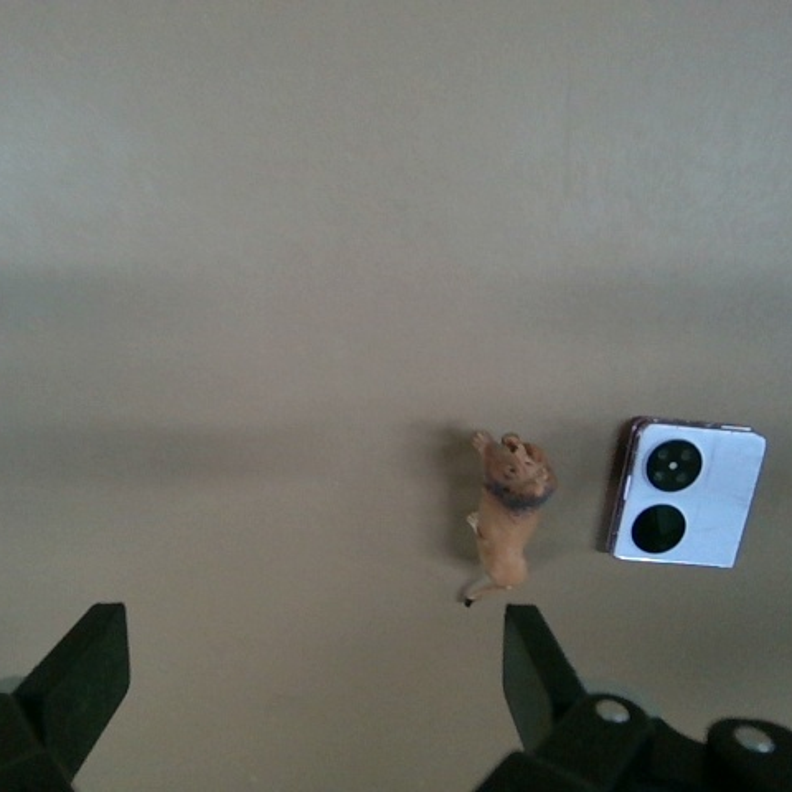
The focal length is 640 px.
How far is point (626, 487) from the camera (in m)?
0.365
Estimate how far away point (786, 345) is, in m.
0.357
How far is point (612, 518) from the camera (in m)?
0.381
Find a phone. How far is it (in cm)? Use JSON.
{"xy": [687, 479], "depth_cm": 35.9}
